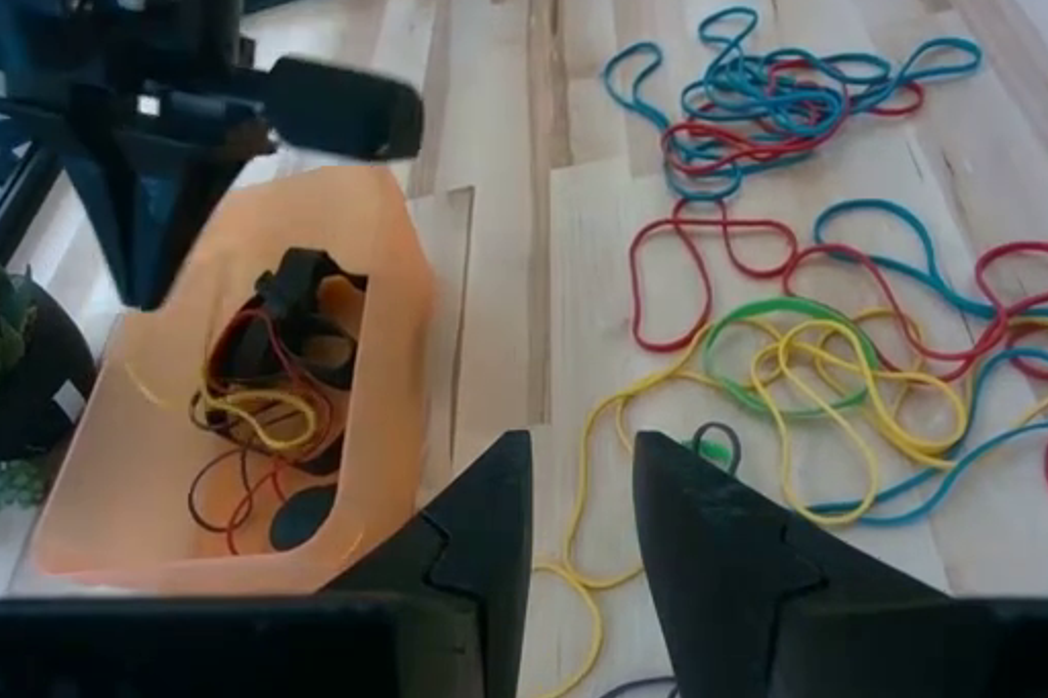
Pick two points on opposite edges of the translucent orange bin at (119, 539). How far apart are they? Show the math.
Actual span ≈ 13.6 cm
Edge pixels: (103, 370), (422, 388)
Apparent span = √((422 − 103)² + (388 − 370)²) = 320 px
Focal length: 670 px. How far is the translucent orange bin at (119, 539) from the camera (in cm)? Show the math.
Depth = focal length × actual span ÷ apparent span = 670 × 13.6 ÷ 320 = 28.5 cm
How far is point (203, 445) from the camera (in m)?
0.311
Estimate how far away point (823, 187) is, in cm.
30.7
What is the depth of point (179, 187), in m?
0.228
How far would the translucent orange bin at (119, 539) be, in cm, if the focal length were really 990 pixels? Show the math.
Depth = focal length × actual span ÷ apparent span = 990 × 13.6 ÷ 320 = 42.1 cm
